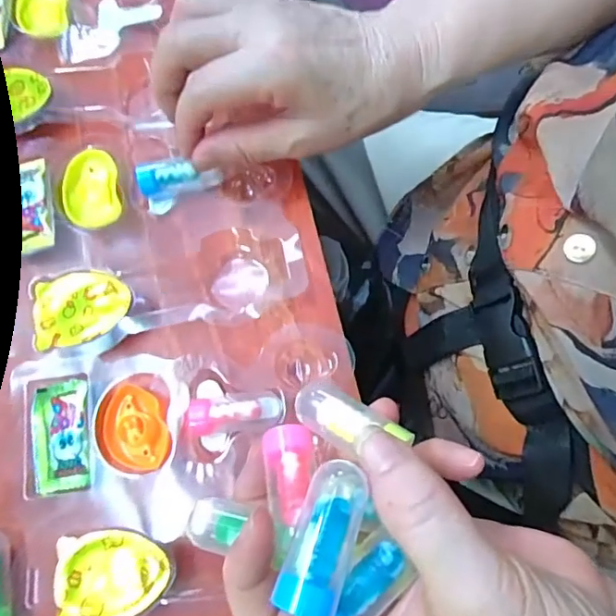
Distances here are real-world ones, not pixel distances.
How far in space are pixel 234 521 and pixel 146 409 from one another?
10.1 centimetres

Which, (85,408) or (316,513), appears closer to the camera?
(316,513)

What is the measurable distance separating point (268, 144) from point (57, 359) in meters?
0.156

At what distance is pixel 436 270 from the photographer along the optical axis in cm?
33.3

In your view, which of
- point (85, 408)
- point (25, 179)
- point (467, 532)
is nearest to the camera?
point (467, 532)

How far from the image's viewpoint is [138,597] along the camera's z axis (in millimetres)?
239

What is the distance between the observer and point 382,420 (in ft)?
0.632

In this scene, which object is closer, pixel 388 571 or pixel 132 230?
pixel 388 571

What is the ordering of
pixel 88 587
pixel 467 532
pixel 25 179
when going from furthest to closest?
1. pixel 25 179
2. pixel 88 587
3. pixel 467 532

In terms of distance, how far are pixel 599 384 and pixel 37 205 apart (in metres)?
0.300

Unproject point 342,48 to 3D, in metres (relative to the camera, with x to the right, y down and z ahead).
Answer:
(0.017, -0.125, 0.252)

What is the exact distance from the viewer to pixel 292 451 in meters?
0.192

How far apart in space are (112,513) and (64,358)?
8.2 cm

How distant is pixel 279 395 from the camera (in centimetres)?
27.6

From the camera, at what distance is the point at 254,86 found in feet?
0.813

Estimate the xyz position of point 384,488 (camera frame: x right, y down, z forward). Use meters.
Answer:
(0.024, 0.056, 0.162)

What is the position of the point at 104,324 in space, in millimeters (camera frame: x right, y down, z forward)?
(-106, 8, 273)

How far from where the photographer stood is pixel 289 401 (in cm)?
27.5

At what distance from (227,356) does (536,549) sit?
17.3cm

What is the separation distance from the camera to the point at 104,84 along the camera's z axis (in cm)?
33.0

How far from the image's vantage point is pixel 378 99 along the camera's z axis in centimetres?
26.2

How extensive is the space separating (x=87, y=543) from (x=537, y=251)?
0.250 metres

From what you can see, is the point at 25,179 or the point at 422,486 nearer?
the point at 422,486
